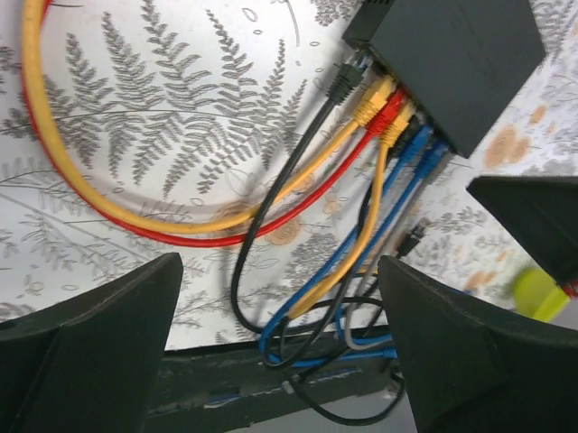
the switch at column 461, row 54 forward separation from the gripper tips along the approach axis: 0.151 m
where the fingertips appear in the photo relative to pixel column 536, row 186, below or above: Below
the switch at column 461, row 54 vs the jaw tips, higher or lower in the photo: Higher
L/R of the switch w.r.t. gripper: Right
